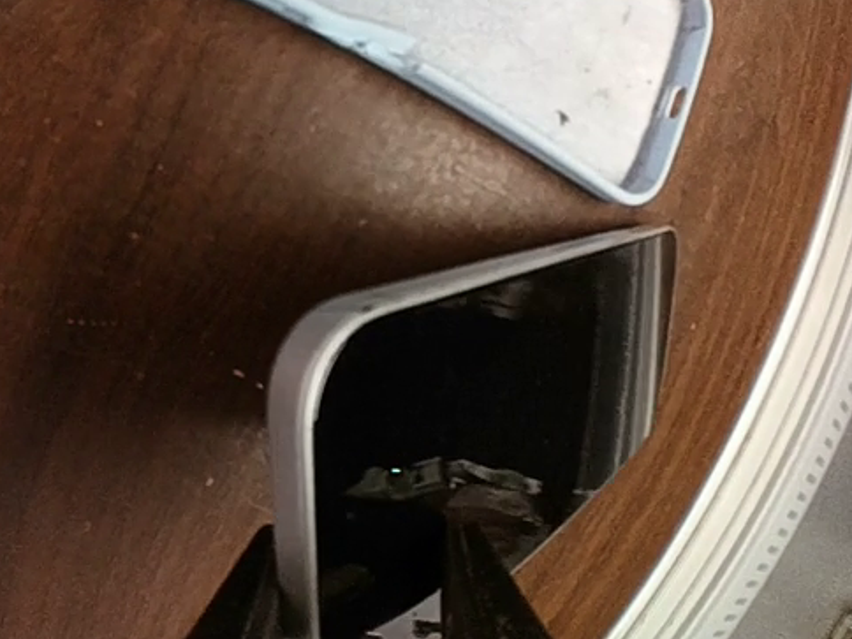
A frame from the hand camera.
which way to nudge the arm for the metal rail @ [824, 388], left or right
Reply in plain English.
=> I'm going with right.
In camera terms, does the TCP go up or down to point at the silver-edged phone @ [490, 374]? Reply in plain English.
=> The answer is up.
Give me the side offset to the silver-edged phone @ [490, 374], measured from the fingertips. (in millimetres) Reply in plain English.
=> Maybe 19 mm to the right.
What's the remaining forward stroke to the silver-edged phone @ [490, 374] in millimetres? Reply in plain English.
=> I'd say 13 mm.
